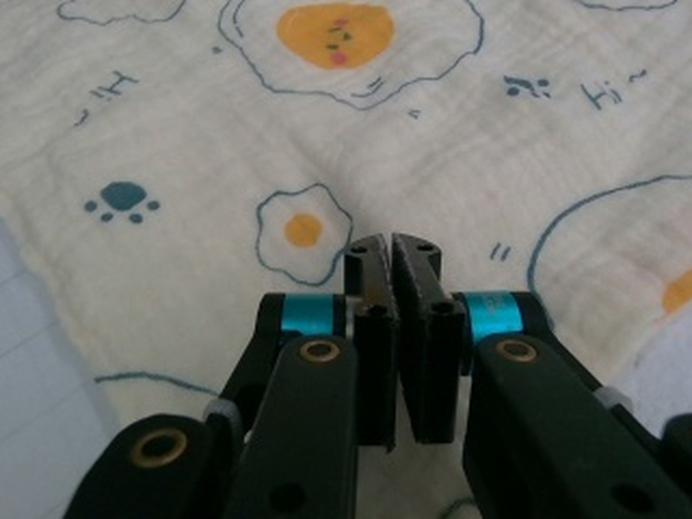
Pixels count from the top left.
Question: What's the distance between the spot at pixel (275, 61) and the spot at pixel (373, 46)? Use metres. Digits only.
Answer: 0.033

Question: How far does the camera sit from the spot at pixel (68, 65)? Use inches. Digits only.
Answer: 6.3

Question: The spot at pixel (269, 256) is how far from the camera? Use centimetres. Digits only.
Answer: 12.1

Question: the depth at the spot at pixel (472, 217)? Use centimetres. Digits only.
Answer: 12.4

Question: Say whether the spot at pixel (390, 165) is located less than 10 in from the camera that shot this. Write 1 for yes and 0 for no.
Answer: 1

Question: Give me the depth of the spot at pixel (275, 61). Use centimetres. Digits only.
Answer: 15.5

